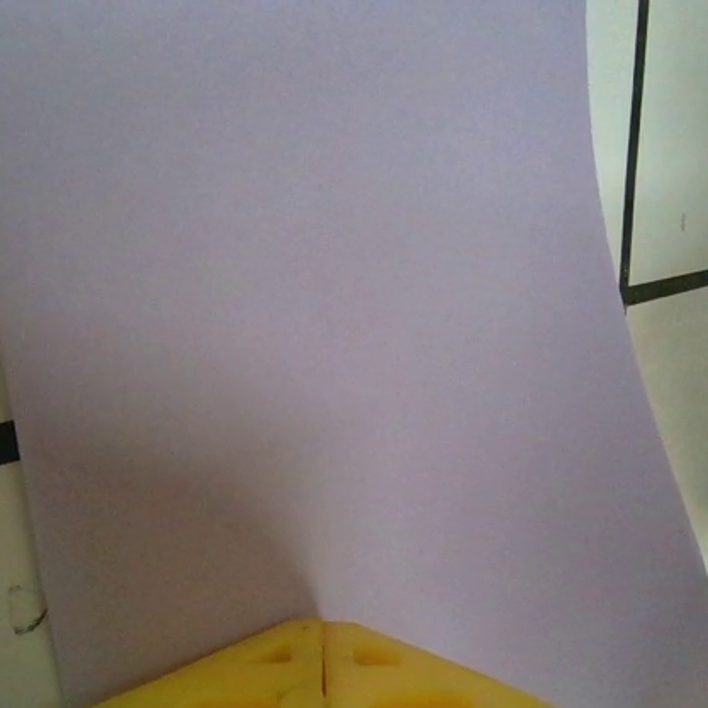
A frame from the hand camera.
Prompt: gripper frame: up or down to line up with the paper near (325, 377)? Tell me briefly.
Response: It's up in the gripper's frame.

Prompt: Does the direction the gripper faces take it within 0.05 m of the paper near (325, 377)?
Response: Yep.

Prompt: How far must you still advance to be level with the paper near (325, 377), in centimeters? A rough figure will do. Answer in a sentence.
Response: The forward offset of the paper near (325, 377) from the gripper's fingertips along the gripper's axis is 1 cm.

